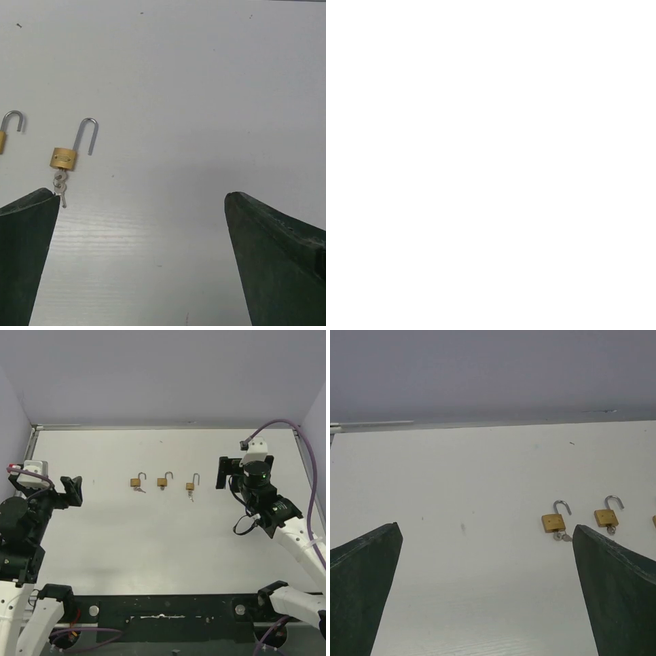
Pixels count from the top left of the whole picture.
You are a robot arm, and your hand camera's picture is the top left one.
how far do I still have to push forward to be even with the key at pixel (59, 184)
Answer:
About 14.0cm along the axis.
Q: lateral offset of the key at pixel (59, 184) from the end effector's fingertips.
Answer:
Probably 10.9cm to the left.
